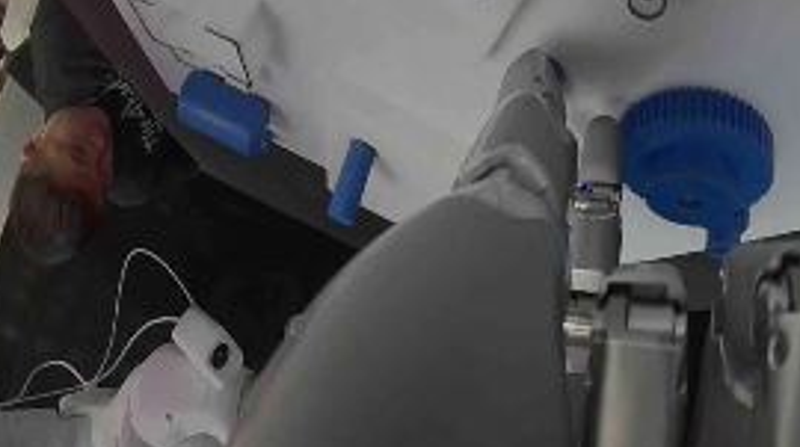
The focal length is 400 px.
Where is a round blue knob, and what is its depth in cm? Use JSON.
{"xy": [697, 152], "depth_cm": 11.5}
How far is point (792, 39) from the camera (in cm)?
8.2
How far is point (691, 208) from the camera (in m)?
0.130
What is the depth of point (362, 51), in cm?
15.9
